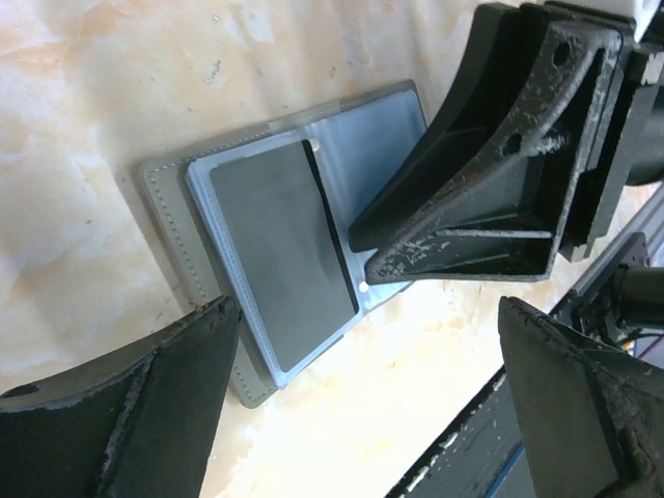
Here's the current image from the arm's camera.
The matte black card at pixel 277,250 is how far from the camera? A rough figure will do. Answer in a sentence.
The depth at the matte black card at pixel 277,250 is 19 centimetres.
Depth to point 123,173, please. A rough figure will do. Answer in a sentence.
The z-distance from the camera to point 123,173 is 16 centimetres.
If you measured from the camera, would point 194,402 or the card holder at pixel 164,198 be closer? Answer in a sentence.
Between point 194,402 and the card holder at pixel 164,198, the lens is nearest to point 194,402.
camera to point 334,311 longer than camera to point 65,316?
yes
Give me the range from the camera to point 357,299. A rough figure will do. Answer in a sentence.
Along the camera's viewing axis, point 357,299 is 22 centimetres out.
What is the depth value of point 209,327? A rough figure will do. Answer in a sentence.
Measured from the camera, point 209,327 is 12 centimetres away.
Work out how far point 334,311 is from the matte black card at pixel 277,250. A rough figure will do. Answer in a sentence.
The Euclidean distance from point 334,311 to the matte black card at pixel 277,250 measures 4 centimetres.
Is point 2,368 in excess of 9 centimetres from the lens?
yes
